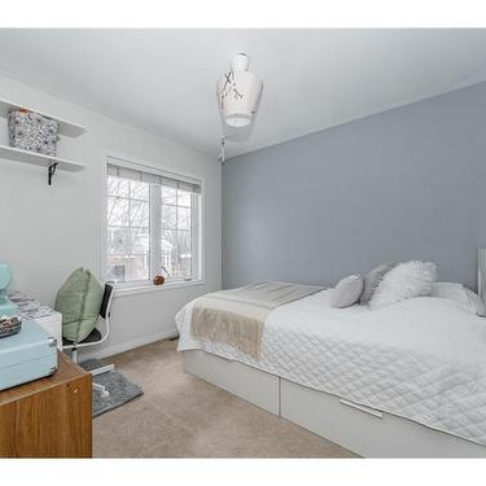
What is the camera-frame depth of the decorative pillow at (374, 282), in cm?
199.0
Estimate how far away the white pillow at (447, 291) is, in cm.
192.1
